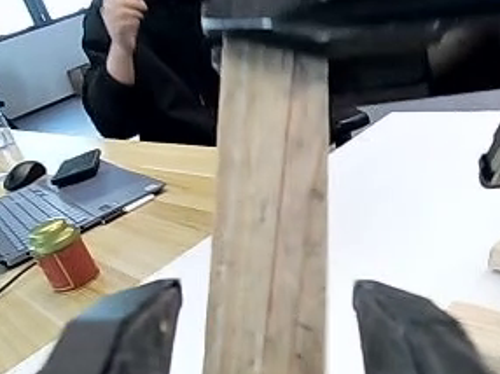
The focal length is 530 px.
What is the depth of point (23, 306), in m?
0.569
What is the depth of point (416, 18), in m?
0.116
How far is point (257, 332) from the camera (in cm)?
11.2
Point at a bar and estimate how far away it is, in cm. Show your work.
Location: (264, 290)
Opposite edges: (211, 270), (323, 278)
Size in the image = sqrt((323 - 211)^2 + (278 - 270)^2) = 112 px
Actual size: about 2.4 cm
Distance from the camera = focal length * actual size / size in the image = 530 * 2.4 / 112 = 11.4 cm
